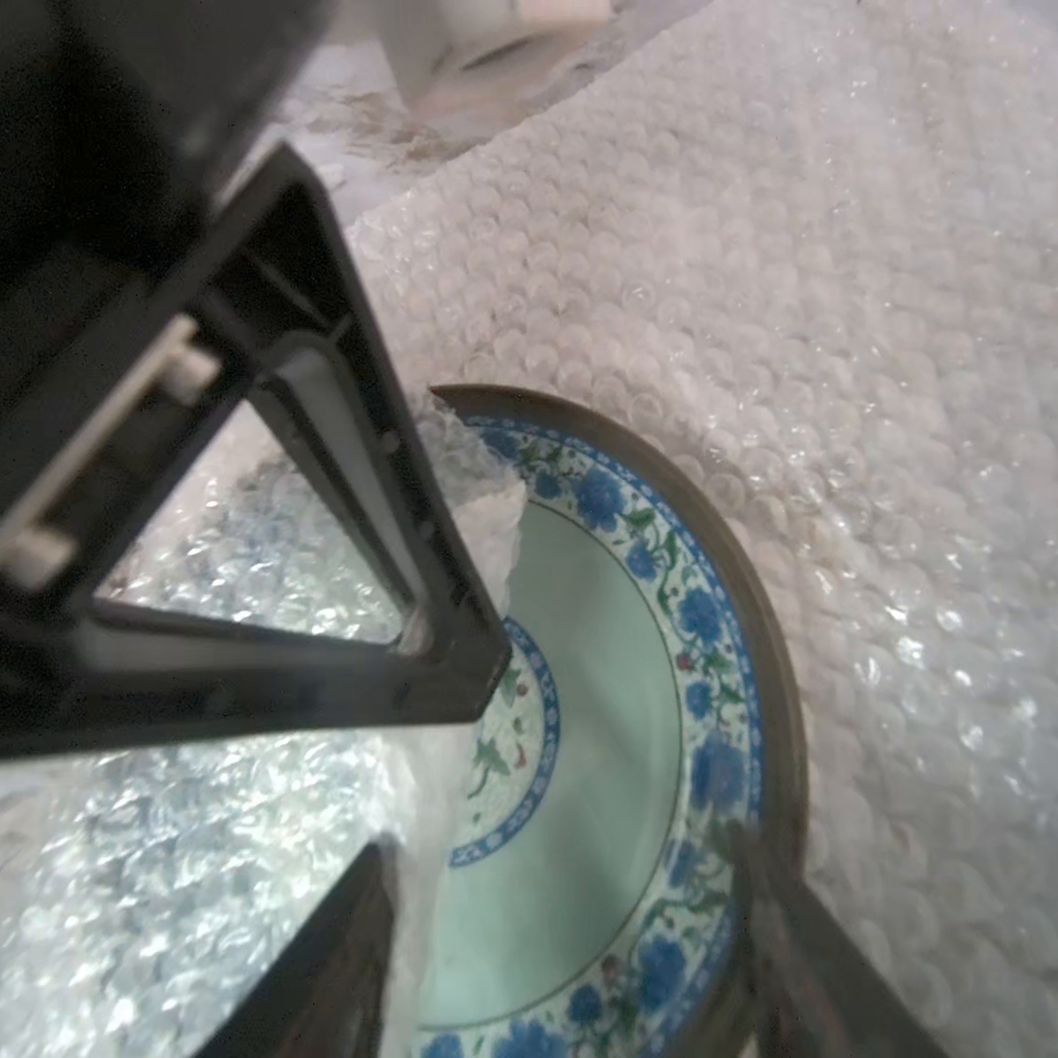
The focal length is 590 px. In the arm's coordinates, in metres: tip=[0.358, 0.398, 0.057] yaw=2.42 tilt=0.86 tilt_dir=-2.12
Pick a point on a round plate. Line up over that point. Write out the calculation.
Round plate: at (642, 725)
Spot straight below the gripper: (597, 847)
Error right in the picture ≈ 0.010 m
Error up in the picture ≈ 0.022 m
Picture right, in the arm's axes = (cos(yaw), sin(yaw)) = (cos(2.42), sin(2.42)) = (-0.751, 0.661)
Picture up, in the arm's axes = (-sin(yaw), cos(yaw)) = (-0.661, -0.751)
Move = error right × picture right + error up × picture up = 0.010 × (-0.751, 0.661) + 0.022 × (-0.661, -0.751) = (-0.022, -0.010) m
Goal = tip + move = (0.358, 0.398) + (-0.022, -0.010) = (0.336, 0.388) m
Distance to move = √((-0.022)² + (-0.010)²) = 0.024 m
Lined up to begin with (within 0.02 m)? 0.024 ≥ 0.02, so no
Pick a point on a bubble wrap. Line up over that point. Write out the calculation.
Bubble wrap: at (1017, 361)
Spot straight below the gripper: (597, 847)
Error right in the picture ≈ 0.101 m
Error up in the picture ≈ 0.099 m
Picture right, in the arm's axes = (cos(yaw), sin(yaw)) = (cos(2.42), sin(2.42)) = (-0.751, 0.661)
Picture up, in the arm's axes = (-sin(yaw), cos(yaw)) = (-0.661, -0.751)
Move = error right × picture right + error up × picture up = 0.101 × (-0.751, 0.661) + 0.099 × (-0.661, -0.751) = (-0.141, -0.008) m
Goal = tip + move = (0.358, 0.398) + (-0.141, -0.008) = (0.217, 0.390) m
Distance to move = √((-0.141)² + (-0.008)²) = 0.141 m
Lined up to begin with (within 0.02 m)? 0.141 ≥ 0.02, so no
